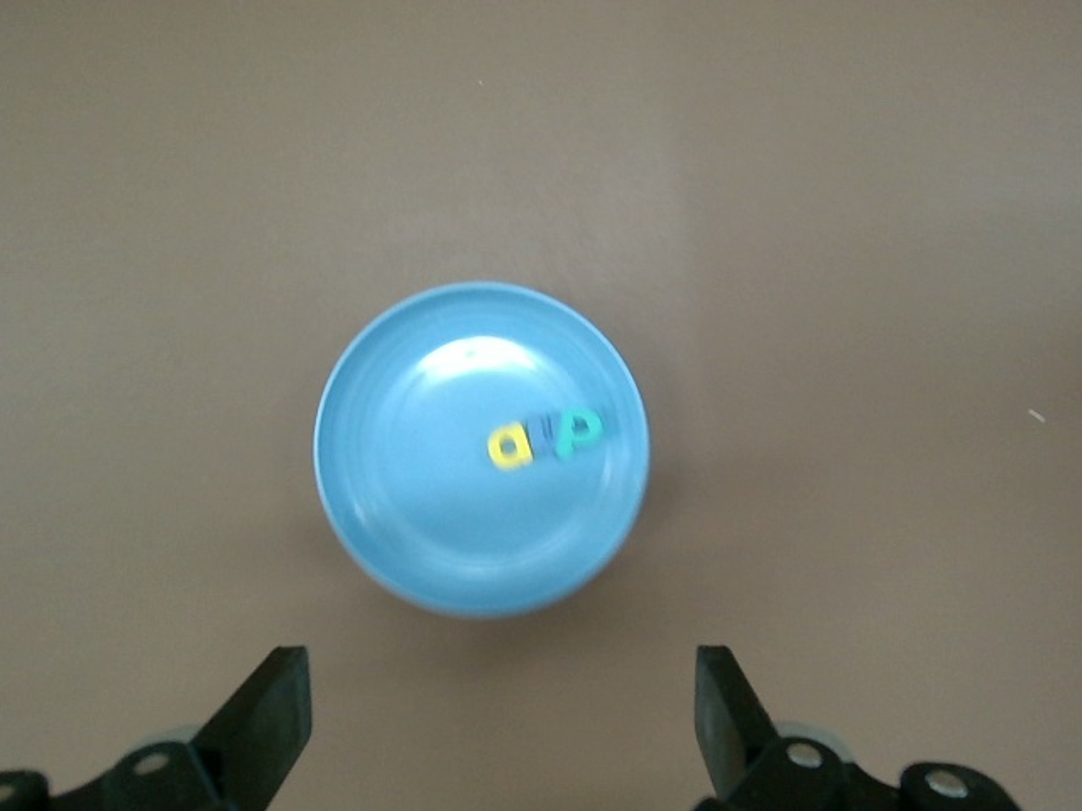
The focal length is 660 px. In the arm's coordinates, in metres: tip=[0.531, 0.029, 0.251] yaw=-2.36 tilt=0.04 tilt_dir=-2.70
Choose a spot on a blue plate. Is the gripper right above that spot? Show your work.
Blue plate: pixel (482, 438)
Where the gripper would land: (514, 473)
Error right in the image ≈ -0.019 m
Error up in the image ≈ 0.022 m
Image right, in the arm's axes = (cos(yaw), sin(yaw)) = (cos(-2.36), sin(-2.36)) = (-0.710, -0.704)
Image up, in the arm's axes = (-sin(yaw), cos(yaw)) = (0.704, -0.710)
Move = error right * image right + error up * image up = -0.019 * (-0.710, -0.704) + 0.022 * (0.704, -0.710) = (0.029, -0.002) m
New position = tip + move = (0.531, 0.029) + (0.029, -0.002) = (0.560, 0.027) m
Length of the move = sqrt(0.029^2 + (-0.002)^2) = 0.029 m
Lined up (within 0.02 m)? 0.029 >= 0.02, so no
